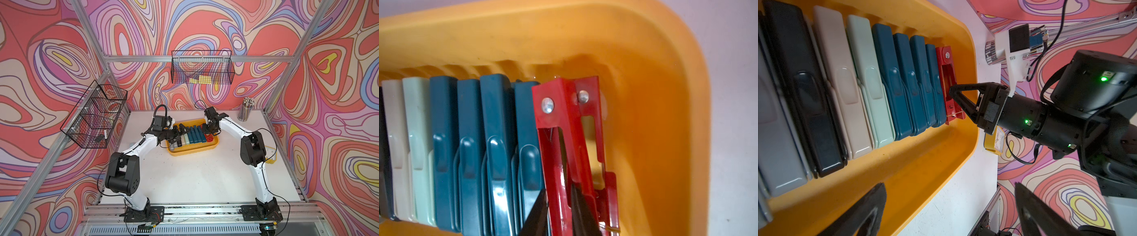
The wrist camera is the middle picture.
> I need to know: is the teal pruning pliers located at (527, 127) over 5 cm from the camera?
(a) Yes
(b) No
a
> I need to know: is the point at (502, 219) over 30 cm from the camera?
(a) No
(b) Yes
a
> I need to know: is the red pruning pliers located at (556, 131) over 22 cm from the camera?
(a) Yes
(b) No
b
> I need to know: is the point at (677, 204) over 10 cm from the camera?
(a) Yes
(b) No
b
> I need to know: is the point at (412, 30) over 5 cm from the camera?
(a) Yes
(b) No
a
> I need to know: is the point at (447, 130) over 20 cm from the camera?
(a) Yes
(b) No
b
